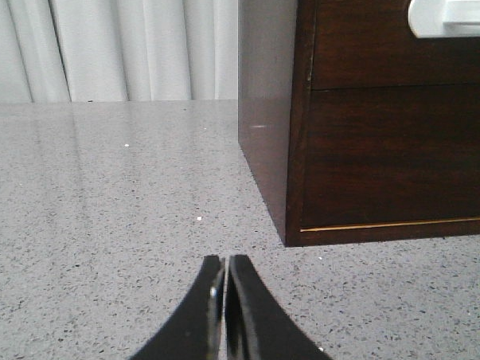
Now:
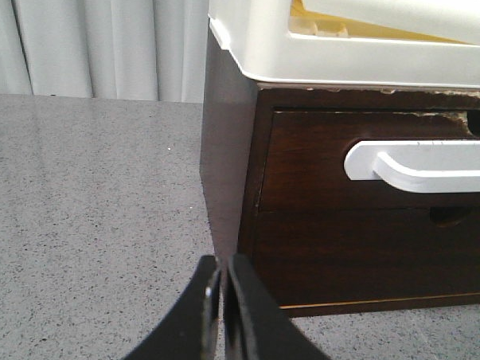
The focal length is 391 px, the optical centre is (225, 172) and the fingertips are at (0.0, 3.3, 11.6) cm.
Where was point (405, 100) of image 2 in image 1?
out of view
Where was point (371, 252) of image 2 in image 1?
[449, 146]
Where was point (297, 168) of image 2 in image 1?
[352, 26]
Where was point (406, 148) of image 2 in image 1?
out of view
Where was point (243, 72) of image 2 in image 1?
out of view
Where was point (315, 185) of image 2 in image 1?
[375, 49]
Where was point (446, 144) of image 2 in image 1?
out of view
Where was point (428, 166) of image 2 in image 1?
out of view
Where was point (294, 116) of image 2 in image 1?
out of view
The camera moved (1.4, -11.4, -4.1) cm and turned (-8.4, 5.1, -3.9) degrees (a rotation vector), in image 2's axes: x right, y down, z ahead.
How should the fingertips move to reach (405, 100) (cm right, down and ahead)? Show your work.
Match in image 1: out of view, so can't triangulate
Depth ≈ 25.4 cm
Right of the camera ≈ 11.5 cm
Down from the camera ≈ -4.6 cm
From the fingertips = (right, down, depth) - fingertips = (11.5, -4.6, 25.4) - (0.0, 3.3, 11.6) = (11.5, -7.9, 13.8) cm
Would closing now pinch that exact spot? no
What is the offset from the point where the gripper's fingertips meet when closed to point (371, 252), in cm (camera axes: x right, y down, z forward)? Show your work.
Match in image 1: (449, 146)
Lens distortion: small
Without the rotation = (449, 146) rotated by (8.4, -5.1, 3.9) degrees = (411, 104)
Parallax in y = 104 - 252 = -148 px
Pixels from centre = 104 - 172 = -68 px
Depth = (focal length · move down - pixels from centre · move ahead) / parallax = (391 · (-11.4) - (-68) · (-4.1)) / (-148) = (-4457.4 - 278.8) / (-148) = -4736.2 / (-148) = 32.0 cm
Right of the camera ≈ 11.8 cm
Down from the camera ≈ 6.5 cm
From the fingertips = (right, down, depth) - fingertips = (11.8, 6.5, 32.0) - (0.0, 3.3, 11.6) = (11.8, 3.2, 20.4) cm
Would closing now pinch that exact spot? no
